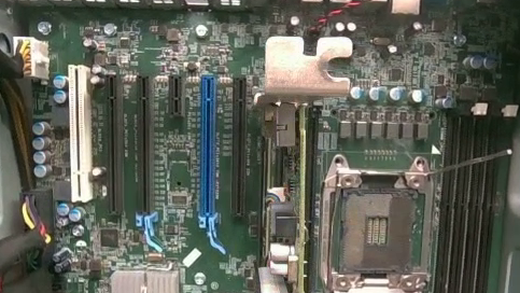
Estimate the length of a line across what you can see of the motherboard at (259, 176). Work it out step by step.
Actual span ≈ 31.8 cm
Edge pixels: (38, 182), (506, 171)
Span in pixels = √((506 - 38)² + (182 - 171)²) = 468 px
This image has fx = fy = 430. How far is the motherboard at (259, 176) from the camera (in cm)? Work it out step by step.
Depth = focal length × actual span / span in pixels = 430 × 31.8 / 468 = 29.2 cm
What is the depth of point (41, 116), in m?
0.275
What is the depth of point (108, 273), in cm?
28.8
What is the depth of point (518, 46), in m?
0.281
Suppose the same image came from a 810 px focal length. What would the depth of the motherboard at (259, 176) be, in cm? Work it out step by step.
Depth = focal length × actual span / span in pixels = 810 × 31.8 / 468 = 55.0 cm
